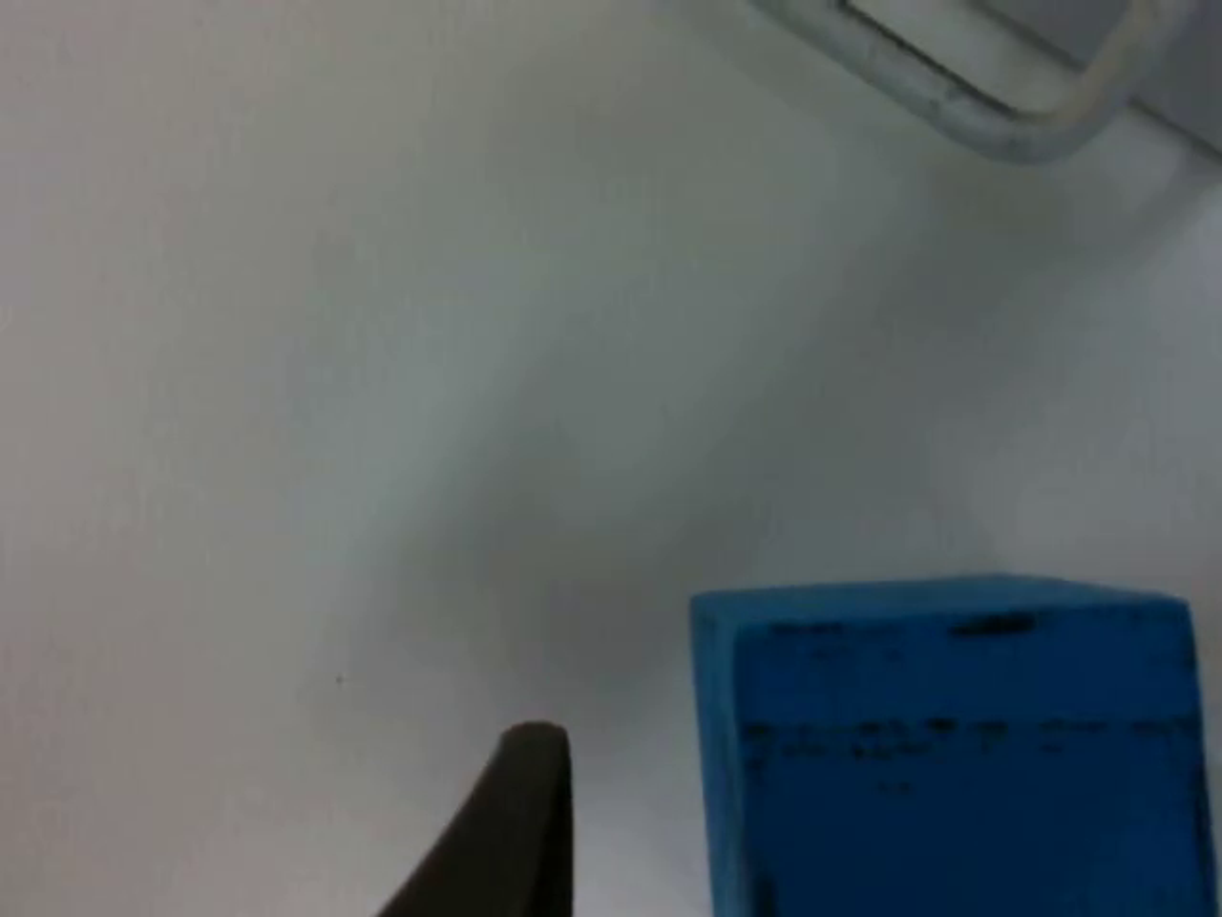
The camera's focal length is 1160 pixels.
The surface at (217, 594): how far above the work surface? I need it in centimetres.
0.0 centimeters
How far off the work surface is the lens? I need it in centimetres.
17.3 centimeters
